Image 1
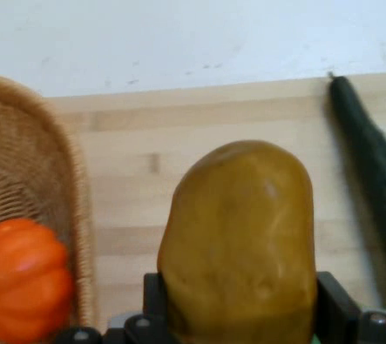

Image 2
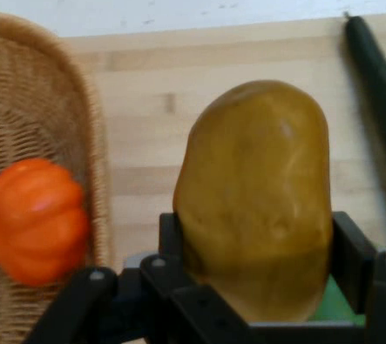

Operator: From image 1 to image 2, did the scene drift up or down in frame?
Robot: Up
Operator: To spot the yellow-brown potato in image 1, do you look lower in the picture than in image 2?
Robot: Yes
